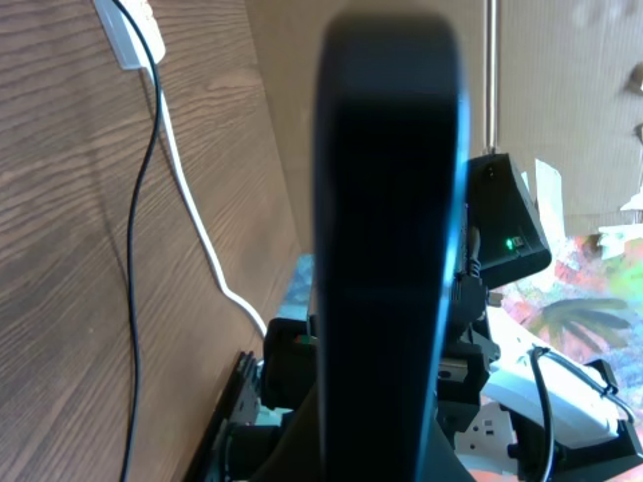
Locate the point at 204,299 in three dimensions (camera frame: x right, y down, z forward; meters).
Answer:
(-0.149, 0.075, 0.571)

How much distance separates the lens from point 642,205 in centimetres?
85.7

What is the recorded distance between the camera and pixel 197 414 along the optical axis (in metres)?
0.533

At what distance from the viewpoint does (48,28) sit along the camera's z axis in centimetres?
36.4

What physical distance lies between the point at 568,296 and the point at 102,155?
0.998 m

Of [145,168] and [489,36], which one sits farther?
[489,36]

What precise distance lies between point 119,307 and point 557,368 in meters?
0.395

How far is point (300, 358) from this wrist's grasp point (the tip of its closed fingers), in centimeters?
9.9

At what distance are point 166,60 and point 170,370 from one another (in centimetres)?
36.0

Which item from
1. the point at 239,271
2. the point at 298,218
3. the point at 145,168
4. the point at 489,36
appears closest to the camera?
the point at 145,168

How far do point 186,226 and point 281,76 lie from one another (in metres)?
0.444

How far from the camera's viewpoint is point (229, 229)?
0.664m

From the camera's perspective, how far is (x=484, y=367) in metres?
0.195

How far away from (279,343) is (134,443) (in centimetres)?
31.2

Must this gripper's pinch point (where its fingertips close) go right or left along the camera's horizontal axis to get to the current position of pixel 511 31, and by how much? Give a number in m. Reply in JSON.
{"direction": "right", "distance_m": 0.326}

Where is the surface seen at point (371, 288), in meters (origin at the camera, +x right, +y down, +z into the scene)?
(0.006, 0.005, 0.047)

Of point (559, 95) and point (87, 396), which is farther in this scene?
point (559, 95)

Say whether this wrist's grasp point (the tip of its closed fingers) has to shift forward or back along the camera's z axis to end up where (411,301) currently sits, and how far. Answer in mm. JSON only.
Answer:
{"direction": "back", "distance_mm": 47}

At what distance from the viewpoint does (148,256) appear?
0.468m

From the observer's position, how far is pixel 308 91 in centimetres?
86.9

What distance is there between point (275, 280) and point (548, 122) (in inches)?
23.69

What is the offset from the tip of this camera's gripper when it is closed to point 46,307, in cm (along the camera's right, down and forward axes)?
(-21.3, 1.6, 24.7)

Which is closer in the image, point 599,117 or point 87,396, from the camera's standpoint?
point 87,396

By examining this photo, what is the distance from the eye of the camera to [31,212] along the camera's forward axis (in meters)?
0.336

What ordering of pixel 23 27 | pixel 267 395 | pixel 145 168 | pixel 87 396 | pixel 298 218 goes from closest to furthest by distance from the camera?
pixel 267 395 → pixel 23 27 → pixel 87 396 → pixel 145 168 → pixel 298 218

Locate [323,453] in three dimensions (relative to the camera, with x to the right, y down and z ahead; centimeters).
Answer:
(0.0, 3.0, 6.1)

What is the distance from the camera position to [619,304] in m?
0.984
